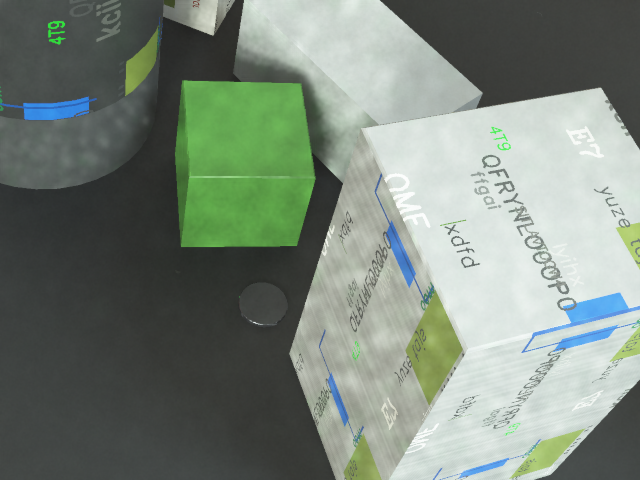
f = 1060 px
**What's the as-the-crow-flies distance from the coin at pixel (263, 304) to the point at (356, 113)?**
7.8 cm

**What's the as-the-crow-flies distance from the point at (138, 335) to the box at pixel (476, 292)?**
15.8 cm

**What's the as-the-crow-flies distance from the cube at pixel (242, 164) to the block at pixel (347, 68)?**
6.3 cm

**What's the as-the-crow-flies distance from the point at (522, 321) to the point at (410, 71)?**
17.7 cm

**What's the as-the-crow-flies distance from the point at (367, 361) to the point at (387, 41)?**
15.6 cm

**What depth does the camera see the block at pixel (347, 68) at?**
39.9 cm

